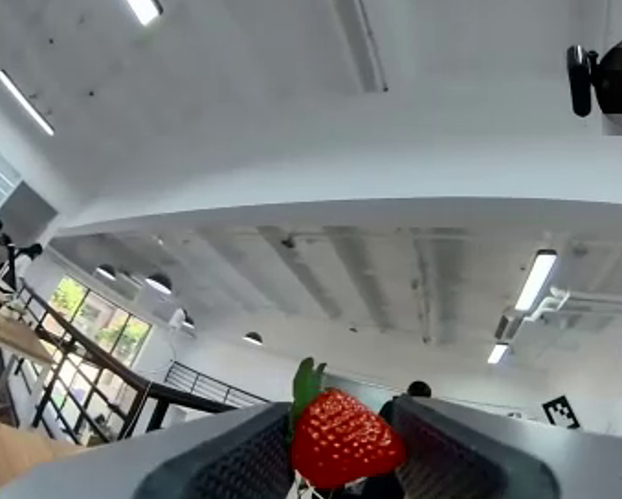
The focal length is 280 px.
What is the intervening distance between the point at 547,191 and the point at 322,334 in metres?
6.992

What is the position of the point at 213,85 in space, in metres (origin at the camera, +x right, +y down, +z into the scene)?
(-1.081, -1.795, 2.755)

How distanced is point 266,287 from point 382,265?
358.3 centimetres

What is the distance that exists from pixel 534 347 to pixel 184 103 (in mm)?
6912

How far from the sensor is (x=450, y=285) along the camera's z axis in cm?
397.1

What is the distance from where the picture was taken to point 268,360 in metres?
7.486

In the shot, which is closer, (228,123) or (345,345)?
(228,123)

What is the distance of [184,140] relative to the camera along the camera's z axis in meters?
3.577

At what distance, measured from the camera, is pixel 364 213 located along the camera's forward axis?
140.5cm

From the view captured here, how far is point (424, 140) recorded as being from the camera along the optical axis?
145.5 centimetres

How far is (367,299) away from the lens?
216.31 inches

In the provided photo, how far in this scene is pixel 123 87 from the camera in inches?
122.06

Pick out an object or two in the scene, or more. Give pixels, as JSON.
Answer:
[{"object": "strawberry", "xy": [345, 443]}]

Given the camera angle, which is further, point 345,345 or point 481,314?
point 345,345

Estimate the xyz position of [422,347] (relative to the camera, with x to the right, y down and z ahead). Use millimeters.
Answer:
(2698, 2390, 6152)

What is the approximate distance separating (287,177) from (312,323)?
21.007ft

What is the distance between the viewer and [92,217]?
3.412 metres

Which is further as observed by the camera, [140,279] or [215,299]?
[215,299]
